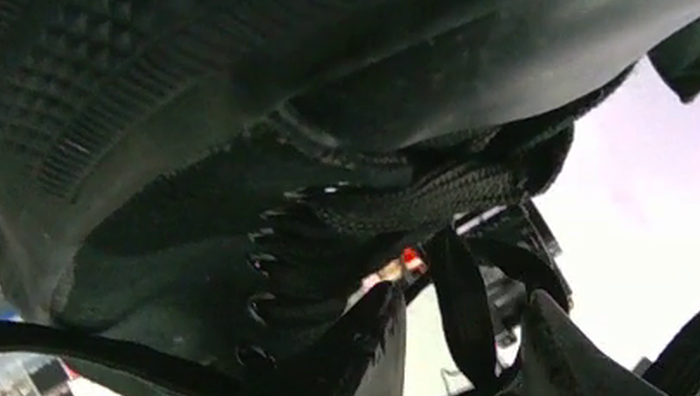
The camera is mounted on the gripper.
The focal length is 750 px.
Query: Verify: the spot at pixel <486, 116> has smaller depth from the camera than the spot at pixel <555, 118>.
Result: yes
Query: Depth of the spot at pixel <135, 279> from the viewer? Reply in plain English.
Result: Roughly 12.8 centimetres.
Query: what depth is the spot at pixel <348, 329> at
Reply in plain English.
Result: Its depth is about 10.7 centimetres.
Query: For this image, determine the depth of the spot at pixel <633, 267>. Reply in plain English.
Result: The camera is 76.0 centimetres from the spot at pixel <633, 267>.
